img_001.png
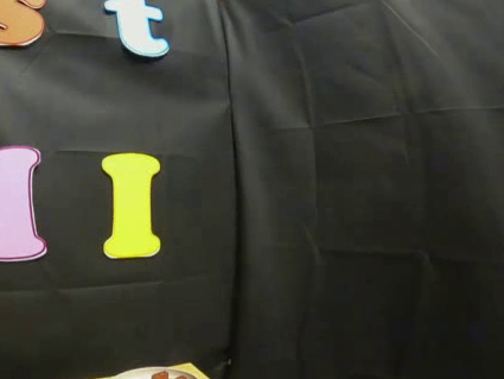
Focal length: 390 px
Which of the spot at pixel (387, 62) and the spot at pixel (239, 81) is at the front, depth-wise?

The spot at pixel (387, 62).

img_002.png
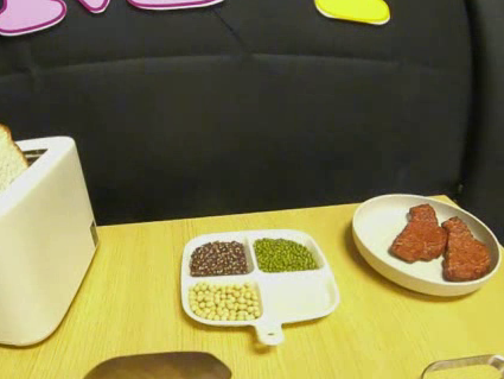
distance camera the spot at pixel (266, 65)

577 millimetres.

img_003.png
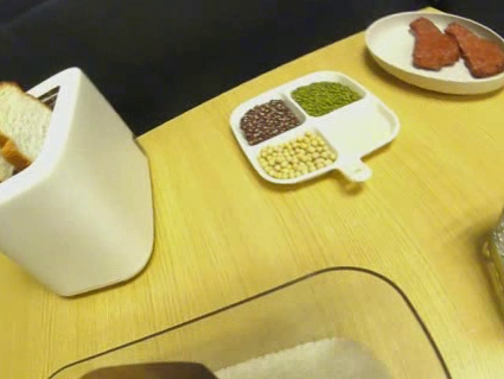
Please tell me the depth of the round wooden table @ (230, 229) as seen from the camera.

347 millimetres.

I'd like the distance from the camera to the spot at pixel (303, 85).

449 millimetres.

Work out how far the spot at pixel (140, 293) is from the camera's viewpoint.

322 millimetres.

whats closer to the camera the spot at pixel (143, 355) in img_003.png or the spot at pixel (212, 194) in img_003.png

The spot at pixel (143, 355) in img_003.png.

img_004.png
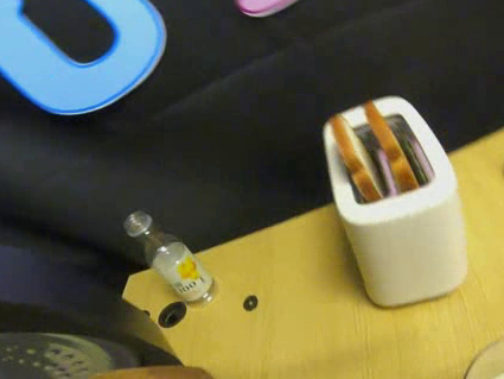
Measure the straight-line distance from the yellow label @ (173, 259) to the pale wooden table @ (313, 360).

245 millimetres.

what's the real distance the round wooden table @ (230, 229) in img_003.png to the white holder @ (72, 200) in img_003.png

148 millimetres.

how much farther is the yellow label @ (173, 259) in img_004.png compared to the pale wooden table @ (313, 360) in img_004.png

96 millimetres.

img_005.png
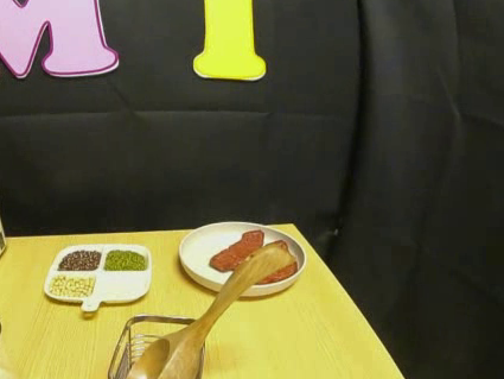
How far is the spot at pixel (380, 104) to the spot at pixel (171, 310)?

735 millimetres.

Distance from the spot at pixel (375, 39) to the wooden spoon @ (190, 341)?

884 millimetres.

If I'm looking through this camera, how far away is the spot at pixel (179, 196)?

814 millimetres.

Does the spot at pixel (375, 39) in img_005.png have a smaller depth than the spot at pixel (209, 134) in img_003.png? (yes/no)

No.

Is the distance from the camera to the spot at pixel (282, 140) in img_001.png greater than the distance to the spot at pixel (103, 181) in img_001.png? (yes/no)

Yes.

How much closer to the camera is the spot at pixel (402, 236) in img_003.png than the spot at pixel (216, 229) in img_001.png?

860 millimetres.

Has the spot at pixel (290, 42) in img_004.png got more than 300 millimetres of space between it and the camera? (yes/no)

Yes.

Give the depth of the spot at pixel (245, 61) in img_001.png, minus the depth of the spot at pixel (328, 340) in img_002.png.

1046 millimetres.

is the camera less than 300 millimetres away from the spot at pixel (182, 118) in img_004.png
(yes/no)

No.

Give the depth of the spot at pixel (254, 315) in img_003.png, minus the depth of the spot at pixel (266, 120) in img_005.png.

-571 millimetres.

